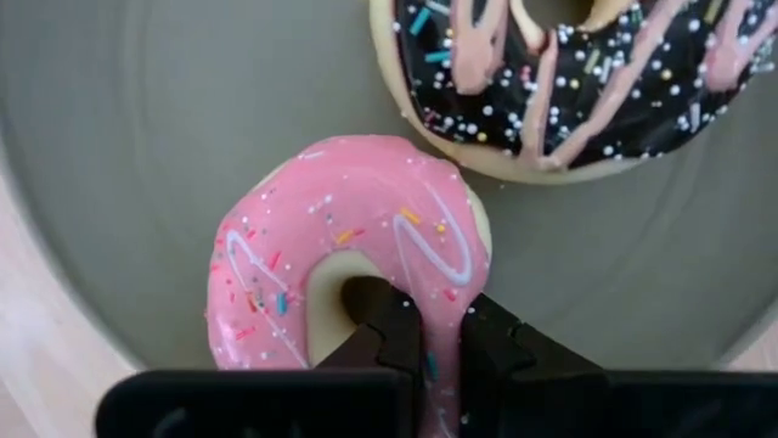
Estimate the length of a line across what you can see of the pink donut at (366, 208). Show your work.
Real size ≈ 6.1 cm
Edge pixels: (216, 248), (471, 299)
Size in the image = √((471 − 216)² + (299 − 248)²) = 260 px
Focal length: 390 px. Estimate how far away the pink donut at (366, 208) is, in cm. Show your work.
Distance from the camera = focal length × real size / size in the image = 390 × 6.1 / 260 = 9.2 cm
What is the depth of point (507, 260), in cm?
11.0
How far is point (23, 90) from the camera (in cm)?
11.6
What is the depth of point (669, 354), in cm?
10.8
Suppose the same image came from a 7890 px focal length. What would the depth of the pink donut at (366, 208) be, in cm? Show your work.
Distance from the camera = focal length × real size / size in the image = 7890 × 6.1 / 260 = 185.1 cm
